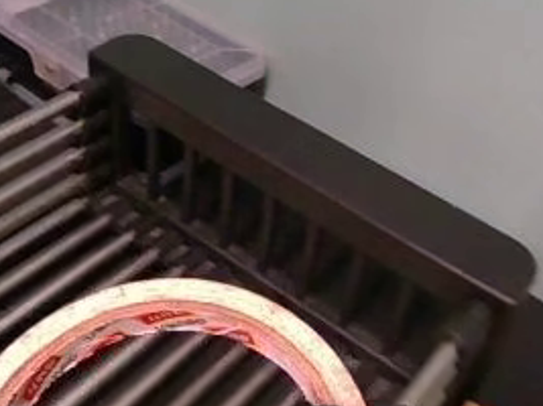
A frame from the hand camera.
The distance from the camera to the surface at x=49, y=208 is 0.379 m.
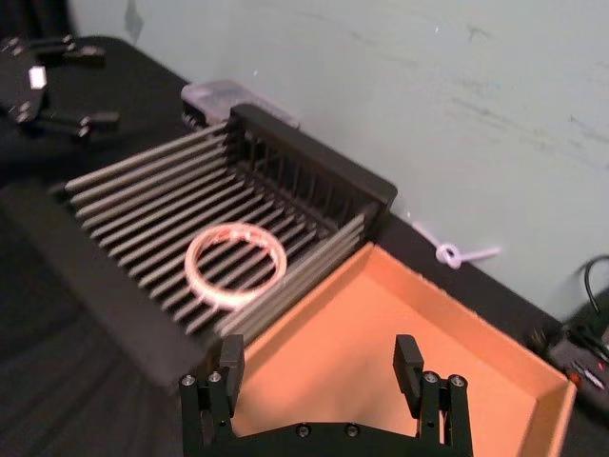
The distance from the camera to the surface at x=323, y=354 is 0.318 m.
